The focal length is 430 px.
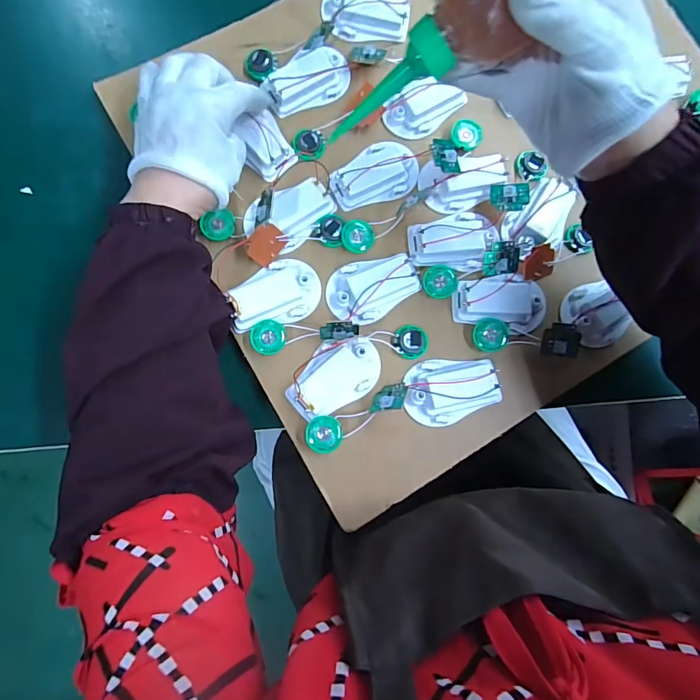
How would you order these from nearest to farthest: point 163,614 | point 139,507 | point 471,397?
point 163,614 → point 139,507 → point 471,397

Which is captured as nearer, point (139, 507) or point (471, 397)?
point (139, 507)

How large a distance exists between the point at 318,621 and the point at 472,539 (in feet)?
0.337

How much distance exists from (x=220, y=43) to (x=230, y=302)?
23.5 cm

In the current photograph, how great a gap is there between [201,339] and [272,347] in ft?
0.201

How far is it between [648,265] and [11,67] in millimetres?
521

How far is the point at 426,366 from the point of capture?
14.28 inches

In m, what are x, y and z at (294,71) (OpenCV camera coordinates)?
(-0.048, -0.243, 0.369)

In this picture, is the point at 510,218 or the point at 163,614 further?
the point at 510,218

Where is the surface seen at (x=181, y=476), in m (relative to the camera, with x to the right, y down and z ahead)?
(-0.111, 0.082, 0.285)

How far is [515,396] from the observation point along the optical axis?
1.202 feet

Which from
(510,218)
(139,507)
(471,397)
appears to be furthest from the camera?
(510,218)

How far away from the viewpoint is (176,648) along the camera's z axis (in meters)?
0.218

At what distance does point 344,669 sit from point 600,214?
0.975 ft

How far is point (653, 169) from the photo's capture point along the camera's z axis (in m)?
0.232

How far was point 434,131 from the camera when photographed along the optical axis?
0.393 m

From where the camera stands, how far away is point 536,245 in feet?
1.252

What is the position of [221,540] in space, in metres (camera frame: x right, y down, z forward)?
(-0.084, 0.124, 0.287)

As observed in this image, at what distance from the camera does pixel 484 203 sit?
0.389 metres

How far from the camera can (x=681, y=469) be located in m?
0.737

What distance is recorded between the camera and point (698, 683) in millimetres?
185

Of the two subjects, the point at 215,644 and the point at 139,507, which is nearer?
the point at 215,644

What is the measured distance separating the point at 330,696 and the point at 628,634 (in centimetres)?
14.4
